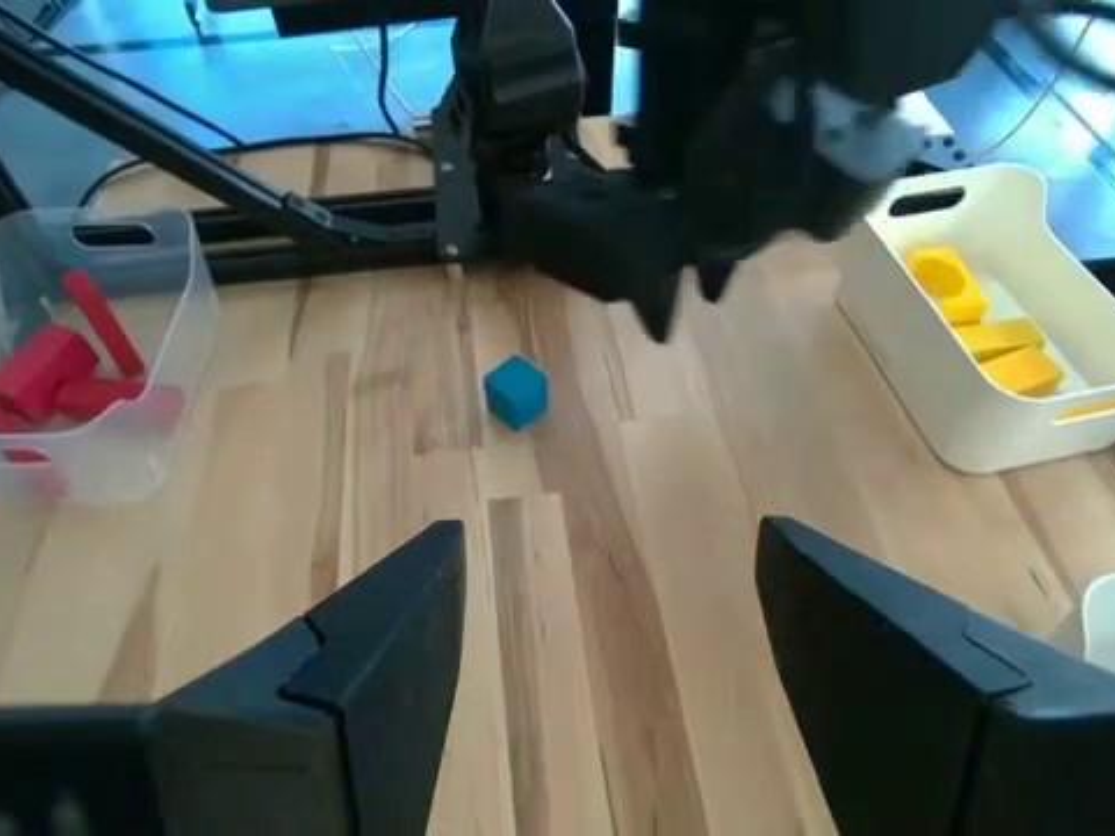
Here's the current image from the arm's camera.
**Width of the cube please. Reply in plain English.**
Approximately 4.3 cm.

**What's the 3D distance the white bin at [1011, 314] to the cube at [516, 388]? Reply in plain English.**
They're about 36.2 cm apart.

